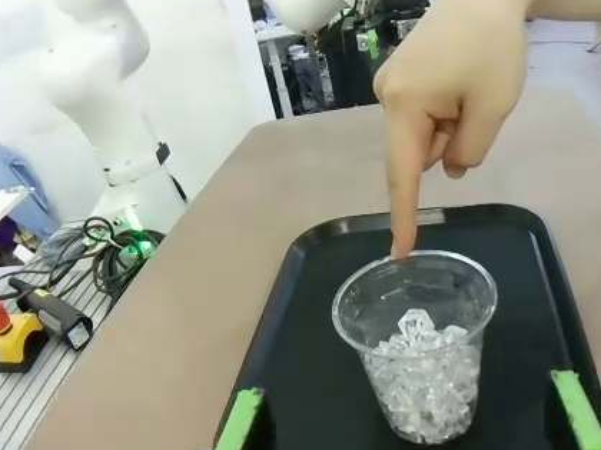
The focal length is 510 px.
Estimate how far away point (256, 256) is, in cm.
55.2
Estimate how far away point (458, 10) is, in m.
0.25
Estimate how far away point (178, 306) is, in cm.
50.1
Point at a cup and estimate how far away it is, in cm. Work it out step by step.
Position in the image: (414, 315)
Edges: (390, 425), (425, 250)
Span in the image = √((425 − 390)² + (425 − 250)²) = 178 px
Actual span ≈ 11.3 cm
Distance from the camera = focal length × actual span / span in the image = 510 × 11.3 / 178 = 32.4 cm
